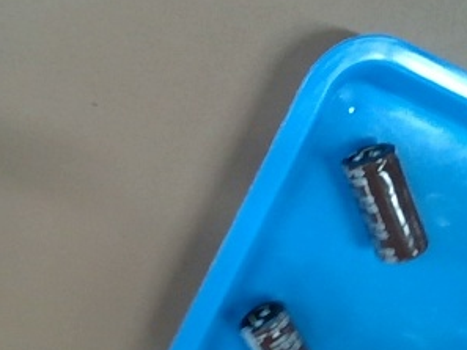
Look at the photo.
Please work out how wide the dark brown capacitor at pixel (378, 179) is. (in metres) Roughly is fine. 0.03 metres.
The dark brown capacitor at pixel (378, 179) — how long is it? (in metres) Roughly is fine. 0.06 metres.
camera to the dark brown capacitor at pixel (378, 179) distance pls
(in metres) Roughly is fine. 0.32 metres.
